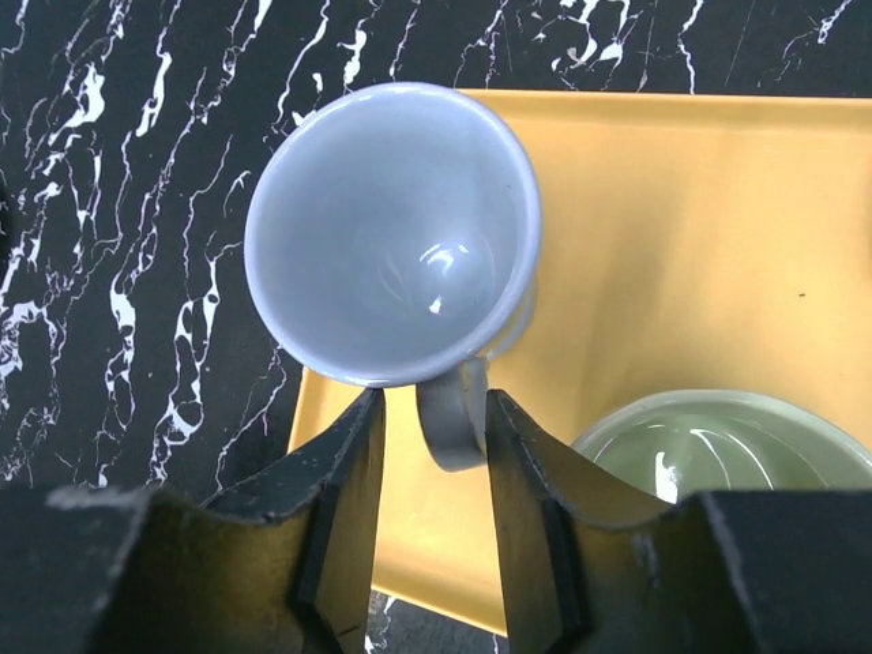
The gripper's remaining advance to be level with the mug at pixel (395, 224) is 7cm.
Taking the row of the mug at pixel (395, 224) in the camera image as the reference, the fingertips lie below it.
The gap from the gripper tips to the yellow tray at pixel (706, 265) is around 13cm.
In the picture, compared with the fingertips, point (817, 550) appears lower.
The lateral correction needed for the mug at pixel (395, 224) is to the left.
